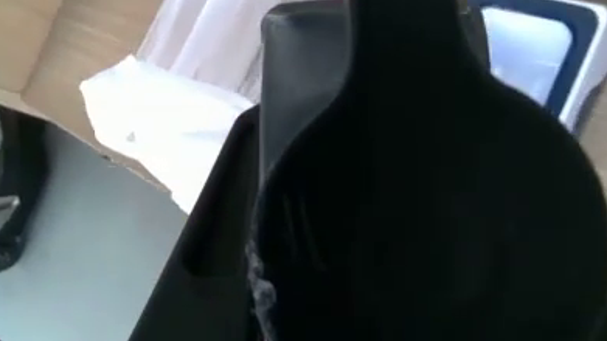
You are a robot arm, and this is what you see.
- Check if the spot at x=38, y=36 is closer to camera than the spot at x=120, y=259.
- yes
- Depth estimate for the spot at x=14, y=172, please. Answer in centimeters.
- The spot at x=14, y=172 sits about 173 centimeters away.
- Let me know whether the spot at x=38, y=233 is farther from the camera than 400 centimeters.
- no
